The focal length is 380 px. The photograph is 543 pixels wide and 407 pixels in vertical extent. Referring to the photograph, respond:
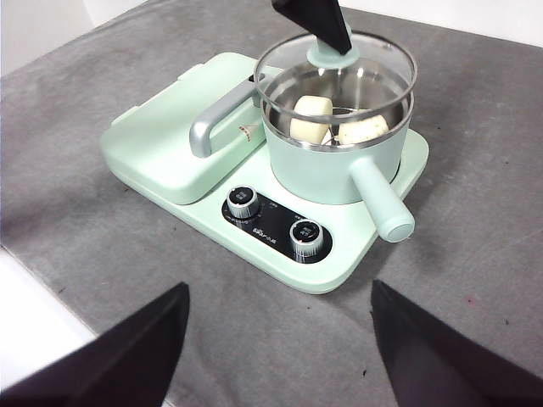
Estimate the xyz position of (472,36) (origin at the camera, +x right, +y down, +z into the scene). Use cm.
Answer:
(35.9, -30.7, 71.3)

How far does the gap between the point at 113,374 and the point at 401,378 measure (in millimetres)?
69

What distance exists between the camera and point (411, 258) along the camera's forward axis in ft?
1.41

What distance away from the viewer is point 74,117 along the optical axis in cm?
67.0

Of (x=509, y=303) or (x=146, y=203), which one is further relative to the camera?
(x=146, y=203)

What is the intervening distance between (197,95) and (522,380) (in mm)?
496

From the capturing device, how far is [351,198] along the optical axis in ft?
1.34

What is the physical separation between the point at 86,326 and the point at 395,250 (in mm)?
351

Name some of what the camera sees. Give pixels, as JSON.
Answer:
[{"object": "plain roll", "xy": [309, 116]}]

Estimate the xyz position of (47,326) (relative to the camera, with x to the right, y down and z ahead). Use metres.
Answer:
(-0.253, 0.136, 0.421)

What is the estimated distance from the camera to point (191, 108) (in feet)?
1.61

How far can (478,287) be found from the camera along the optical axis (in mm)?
399

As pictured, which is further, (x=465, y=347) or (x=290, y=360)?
(x=290, y=360)

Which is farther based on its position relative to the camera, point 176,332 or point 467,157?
point 467,157

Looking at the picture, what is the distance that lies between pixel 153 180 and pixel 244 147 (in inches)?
4.47

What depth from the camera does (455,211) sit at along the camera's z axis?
1.521 ft

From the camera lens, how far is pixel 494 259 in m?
0.42

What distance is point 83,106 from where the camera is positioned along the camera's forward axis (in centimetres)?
69.0
